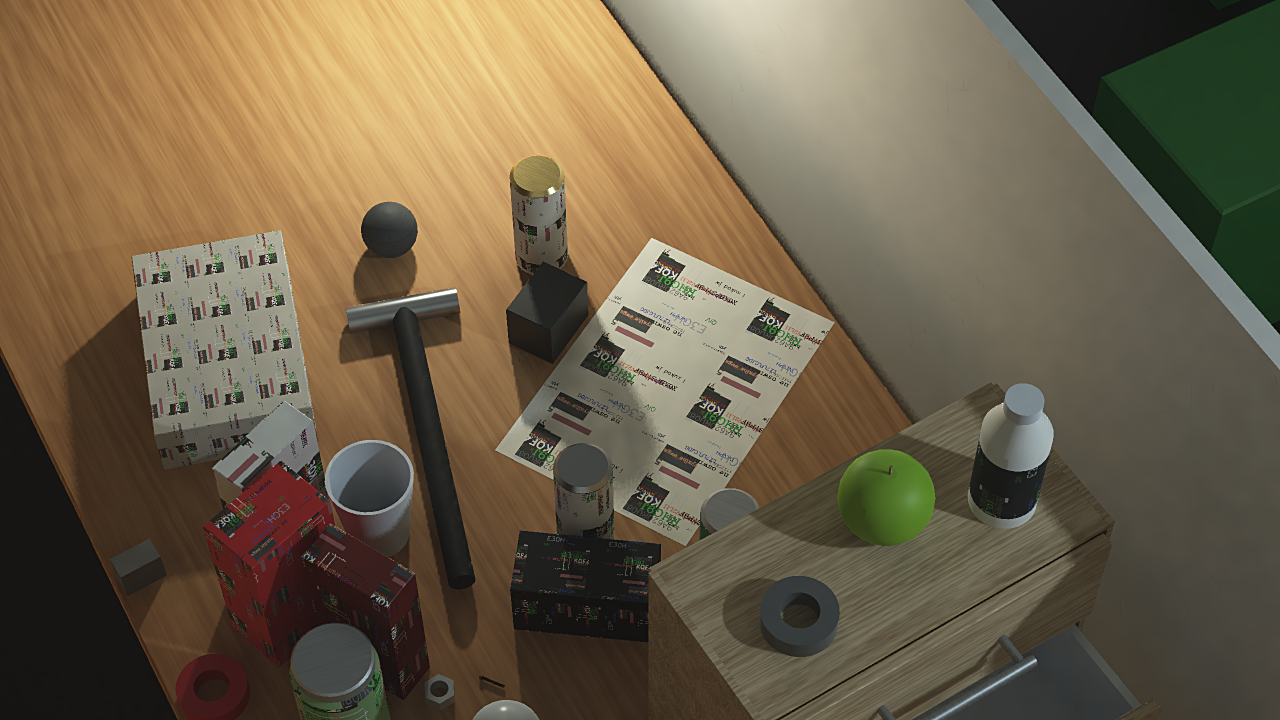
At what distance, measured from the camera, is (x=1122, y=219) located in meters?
1.967

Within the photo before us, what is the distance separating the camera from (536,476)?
2302mm

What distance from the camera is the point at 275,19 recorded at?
8.655 ft

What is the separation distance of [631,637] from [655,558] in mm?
83

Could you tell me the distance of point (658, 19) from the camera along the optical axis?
2.758 meters

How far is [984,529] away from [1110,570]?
35.1cm

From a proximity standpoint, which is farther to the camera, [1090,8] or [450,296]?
[1090,8]

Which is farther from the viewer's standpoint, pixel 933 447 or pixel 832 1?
pixel 832 1

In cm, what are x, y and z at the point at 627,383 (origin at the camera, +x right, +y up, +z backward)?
(-1.2, -2.3, -236.2)

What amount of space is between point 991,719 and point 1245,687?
22.1 cm

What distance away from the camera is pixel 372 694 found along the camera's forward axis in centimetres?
204.7

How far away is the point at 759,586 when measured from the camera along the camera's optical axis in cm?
192.9

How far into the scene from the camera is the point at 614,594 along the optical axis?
2143 mm

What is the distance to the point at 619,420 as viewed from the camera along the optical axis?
2.337 meters

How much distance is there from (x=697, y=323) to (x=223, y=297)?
46.4 centimetres

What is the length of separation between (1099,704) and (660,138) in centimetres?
78.4

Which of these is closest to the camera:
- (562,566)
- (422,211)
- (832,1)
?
(562,566)

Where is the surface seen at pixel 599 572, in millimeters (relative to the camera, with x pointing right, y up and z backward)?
(-36, -189, -2156)

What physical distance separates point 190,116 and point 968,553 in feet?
3.425

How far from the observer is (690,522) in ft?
7.453

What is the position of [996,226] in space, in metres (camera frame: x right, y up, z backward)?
(0.321, 0.120, -2.184)

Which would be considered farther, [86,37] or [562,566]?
[86,37]

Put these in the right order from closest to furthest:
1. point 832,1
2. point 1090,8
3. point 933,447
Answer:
1. point 933,447
2. point 832,1
3. point 1090,8
